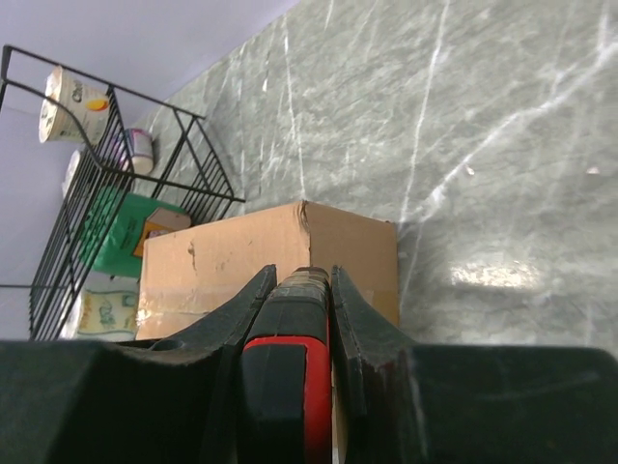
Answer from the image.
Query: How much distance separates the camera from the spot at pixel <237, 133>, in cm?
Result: 52.0 cm
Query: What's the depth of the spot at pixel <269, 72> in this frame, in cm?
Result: 48.5 cm
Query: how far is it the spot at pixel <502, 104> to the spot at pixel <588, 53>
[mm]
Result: 56 mm
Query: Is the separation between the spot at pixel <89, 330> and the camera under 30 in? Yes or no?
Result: yes
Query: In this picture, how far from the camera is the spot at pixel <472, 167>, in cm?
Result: 28.3 cm
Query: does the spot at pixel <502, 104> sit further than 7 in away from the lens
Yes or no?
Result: yes
